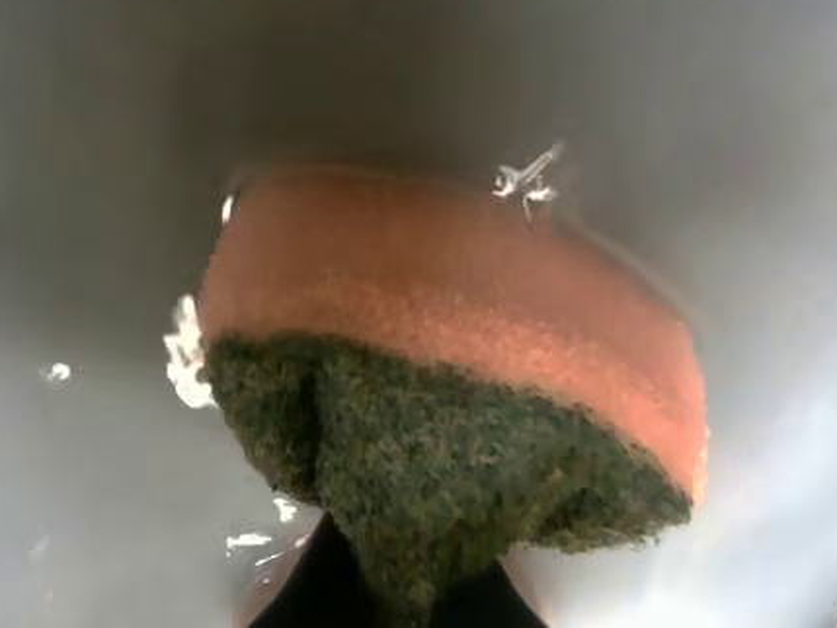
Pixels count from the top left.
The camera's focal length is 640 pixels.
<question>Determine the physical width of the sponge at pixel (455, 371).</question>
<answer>49 millimeters</answer>
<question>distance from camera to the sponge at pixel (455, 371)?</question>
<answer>63 millimeters</answer>
